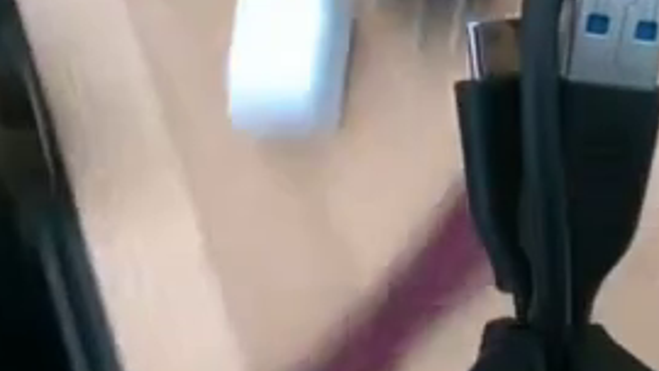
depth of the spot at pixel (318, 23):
10.6 inches
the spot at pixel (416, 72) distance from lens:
10.7 inches
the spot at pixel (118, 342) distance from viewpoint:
11.8 inches
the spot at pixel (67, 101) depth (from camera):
13.0 inches
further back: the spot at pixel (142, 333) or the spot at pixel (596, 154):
the spot at pixel (142, 333)
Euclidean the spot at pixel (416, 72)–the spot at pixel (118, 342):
5.7 inches
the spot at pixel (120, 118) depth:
12.6 inches
